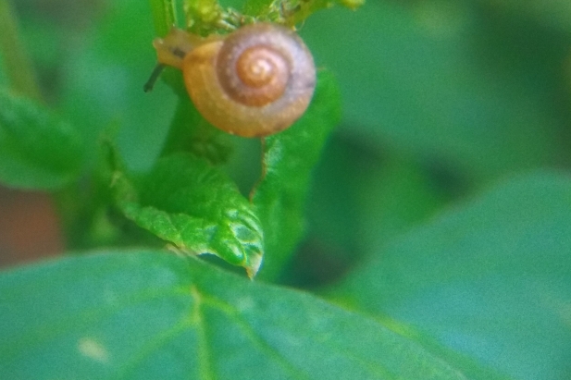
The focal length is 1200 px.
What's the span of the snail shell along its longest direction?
Around 0.012 m, longest side.
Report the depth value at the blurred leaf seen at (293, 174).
0.096 m or so.
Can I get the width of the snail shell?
Roughly 0.009 m.
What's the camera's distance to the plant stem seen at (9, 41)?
Its depth is about 0.118 m.
